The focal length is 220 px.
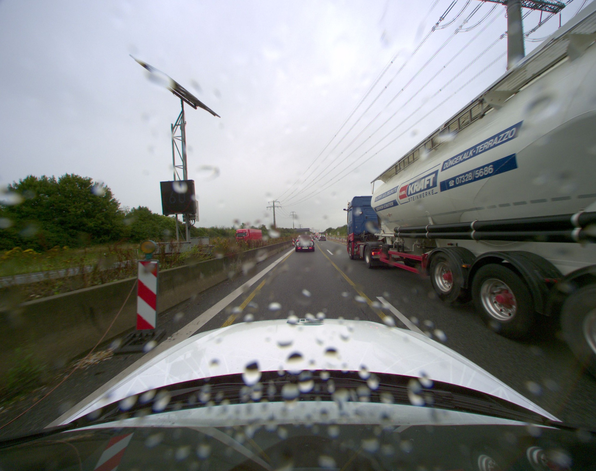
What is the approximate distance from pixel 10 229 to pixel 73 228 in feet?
21.8

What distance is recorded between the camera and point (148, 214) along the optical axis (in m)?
46.7

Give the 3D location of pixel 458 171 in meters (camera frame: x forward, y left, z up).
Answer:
(3.99, -2.80, 1.10)

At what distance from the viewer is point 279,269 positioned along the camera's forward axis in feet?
32.7

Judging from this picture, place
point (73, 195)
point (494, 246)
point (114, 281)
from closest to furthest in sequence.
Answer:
point (114, 281), point (494, 246), point (73, 195)

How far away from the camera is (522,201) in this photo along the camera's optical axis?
10.0ft

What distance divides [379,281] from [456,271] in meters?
2.97

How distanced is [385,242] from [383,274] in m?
1.51

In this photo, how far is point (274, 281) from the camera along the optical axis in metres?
7.42

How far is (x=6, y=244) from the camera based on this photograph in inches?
1062

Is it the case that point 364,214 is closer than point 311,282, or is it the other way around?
point 311,282

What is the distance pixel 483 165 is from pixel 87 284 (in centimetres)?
651

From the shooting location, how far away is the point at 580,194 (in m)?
2.51

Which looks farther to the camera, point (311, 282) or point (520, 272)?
point (311, 282)

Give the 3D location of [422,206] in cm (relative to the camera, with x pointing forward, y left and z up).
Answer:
(542, -292, 67)

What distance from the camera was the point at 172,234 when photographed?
49061 millimetres

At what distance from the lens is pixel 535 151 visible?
267 centimetres

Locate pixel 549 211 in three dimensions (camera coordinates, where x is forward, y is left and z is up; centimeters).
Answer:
(287, -318, 29)

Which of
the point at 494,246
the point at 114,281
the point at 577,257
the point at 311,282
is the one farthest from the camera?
the point at 311,282

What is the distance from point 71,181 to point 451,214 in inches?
1918

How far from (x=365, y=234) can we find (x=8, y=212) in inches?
1771

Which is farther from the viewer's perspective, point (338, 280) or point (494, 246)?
point (338, 280)

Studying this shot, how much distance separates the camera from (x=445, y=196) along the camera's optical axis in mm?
4488
